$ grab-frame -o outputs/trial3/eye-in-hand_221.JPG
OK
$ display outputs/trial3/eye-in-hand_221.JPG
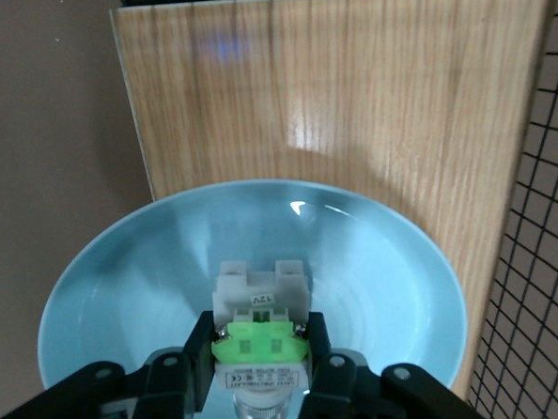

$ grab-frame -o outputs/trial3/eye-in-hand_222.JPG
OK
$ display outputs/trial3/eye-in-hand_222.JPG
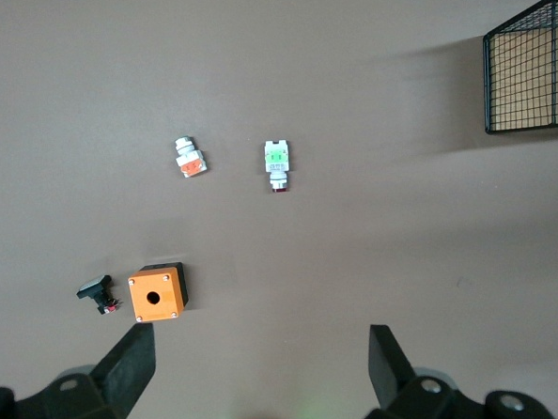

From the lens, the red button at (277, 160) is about 58.5 centimetres away.
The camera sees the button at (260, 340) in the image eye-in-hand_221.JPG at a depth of 13.5 centimetres.
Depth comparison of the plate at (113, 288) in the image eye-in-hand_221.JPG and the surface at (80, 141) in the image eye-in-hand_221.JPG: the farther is the surface at (80, 141) in the image eye-in-hand_221.JPG.
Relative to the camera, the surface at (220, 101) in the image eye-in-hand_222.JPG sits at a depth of 60.1 centimetres.
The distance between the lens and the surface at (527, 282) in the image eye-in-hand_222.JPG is 63.3 centimetres.
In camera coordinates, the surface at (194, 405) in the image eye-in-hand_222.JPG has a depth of 69.6 centimetres.
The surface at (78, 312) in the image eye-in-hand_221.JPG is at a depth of 14.7 centimetres.
